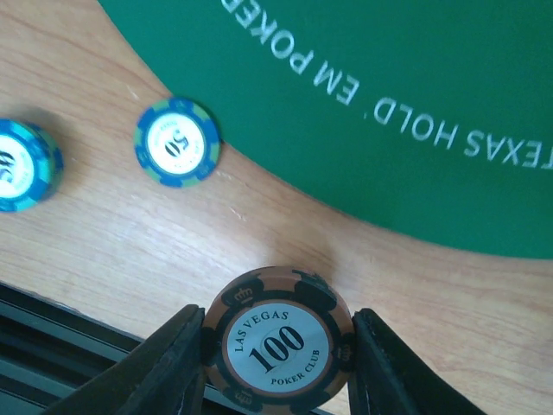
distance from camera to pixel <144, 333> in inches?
Depth: 7 inches.
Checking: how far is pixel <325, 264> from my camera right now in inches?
Looks like 6 inches.
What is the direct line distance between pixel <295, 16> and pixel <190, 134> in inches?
The distance is about 3 inches.
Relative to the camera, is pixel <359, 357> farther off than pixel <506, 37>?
nope
